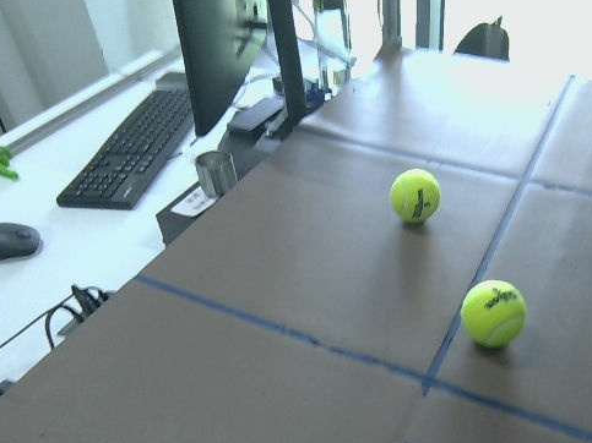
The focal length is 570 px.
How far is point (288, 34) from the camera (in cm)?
102.4
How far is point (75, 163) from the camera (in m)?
1.13
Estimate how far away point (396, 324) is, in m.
0.65
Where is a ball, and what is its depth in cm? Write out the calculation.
Pixel: (493, 306)
Opposite edges: (493, 280), (493, 346)
Span in pixels = 346 - 280 = 66 px
True span ≈ 7.0 cm
Distance from the camera = focal length × true span / span in pixels = 570 × 7.0 / 66 = 60.5 cm
